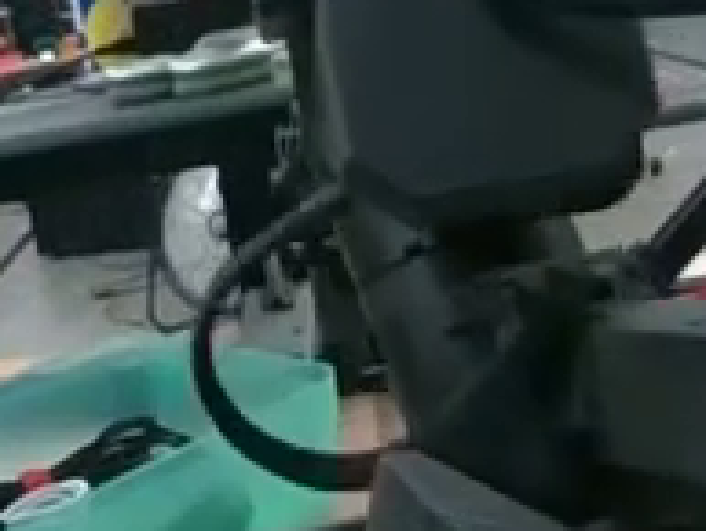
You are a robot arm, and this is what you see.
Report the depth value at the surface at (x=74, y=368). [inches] About 27.6 inches.
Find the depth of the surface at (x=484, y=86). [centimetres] That's 23.7 centimetres.
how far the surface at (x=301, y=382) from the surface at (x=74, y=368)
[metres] Looks like 0.165 metres.
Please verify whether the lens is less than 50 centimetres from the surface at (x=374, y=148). yes
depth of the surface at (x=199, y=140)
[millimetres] Roughly 1144 millimetres.
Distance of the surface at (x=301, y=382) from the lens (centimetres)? About 61.2 centimetres from the camera.
